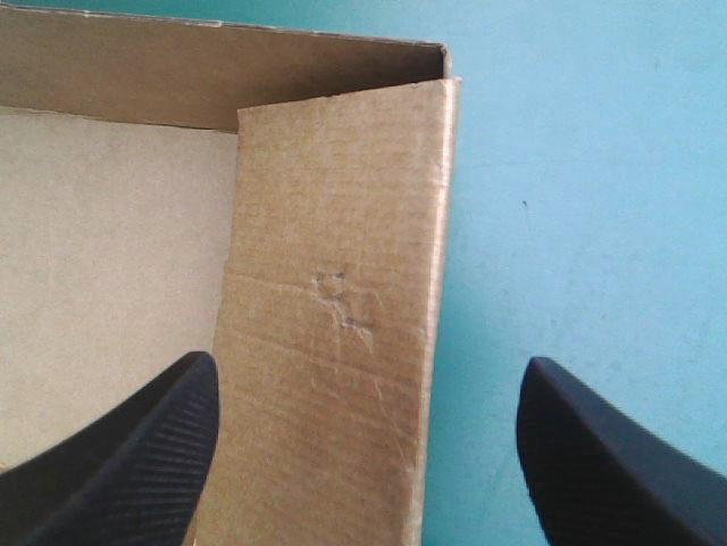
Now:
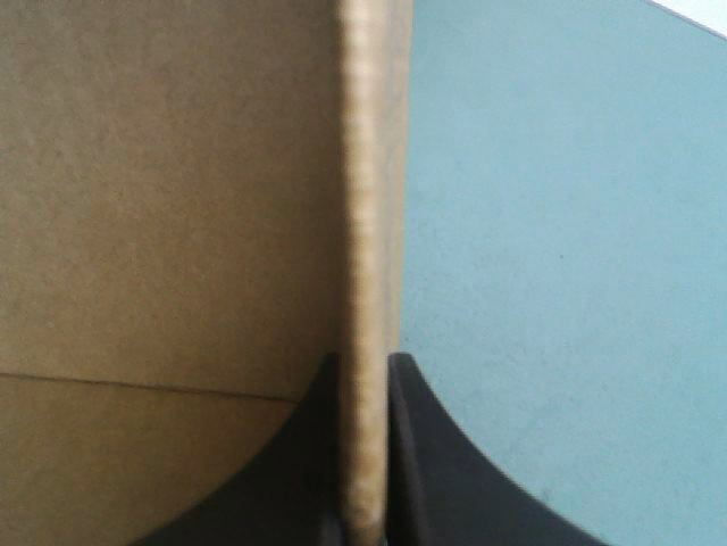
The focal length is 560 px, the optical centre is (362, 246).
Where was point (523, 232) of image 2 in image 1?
[466, 182]
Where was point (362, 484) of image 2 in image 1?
moved
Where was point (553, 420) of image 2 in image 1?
hidden
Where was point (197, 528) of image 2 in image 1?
on the gripper
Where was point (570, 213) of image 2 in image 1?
[529, 134]
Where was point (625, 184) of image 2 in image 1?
[604, 67]
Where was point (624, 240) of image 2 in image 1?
[616, 151]
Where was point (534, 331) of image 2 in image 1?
[507, 315]
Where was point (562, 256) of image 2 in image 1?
[529, 200]
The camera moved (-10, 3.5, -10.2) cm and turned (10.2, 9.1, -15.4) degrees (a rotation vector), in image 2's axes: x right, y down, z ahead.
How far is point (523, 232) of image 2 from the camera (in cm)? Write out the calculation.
Same point in image 1: (466, 182)
Lens distortion: small
With the camera's turn undone = (466, 182) rotated by (-10.2, -9.1, 15.4) degrees = (376, 299)
Parallax in x = 376 - 523 = -147 px
Pixels from centre = 376 - 362 = 14 px
Depth = (focal length · move right - pixels from centre · move ahead) / parallax = (560 · (-10) - 14 · (-10.2)) / (-147) = (-5600 - (-142.8)) / (-147) = -5457.2 / (-147) = 37.1 cm
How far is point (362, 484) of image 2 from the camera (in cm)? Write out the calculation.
Same point in image 1: it moved, so can't triangulate
Depth ≈ 8.3 cm
